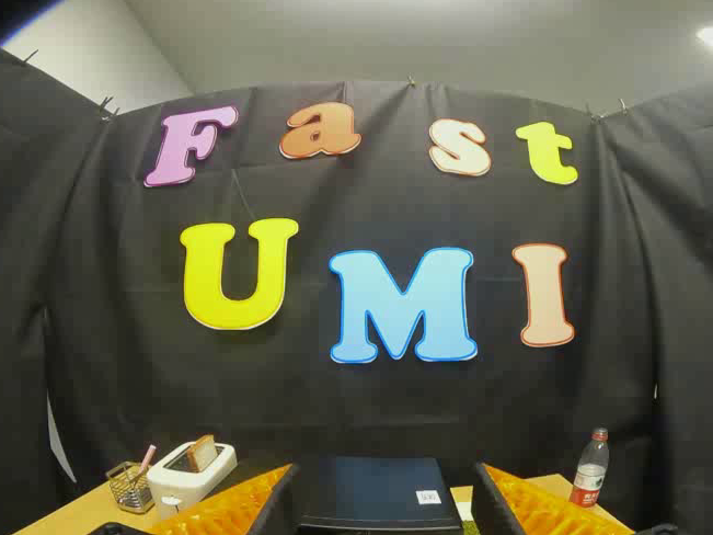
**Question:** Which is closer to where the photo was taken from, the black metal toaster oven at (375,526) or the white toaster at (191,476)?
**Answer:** the black metal toaster oven

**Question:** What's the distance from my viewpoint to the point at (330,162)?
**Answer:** roughly 912 mm

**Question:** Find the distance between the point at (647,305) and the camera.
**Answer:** roughly 678 mm

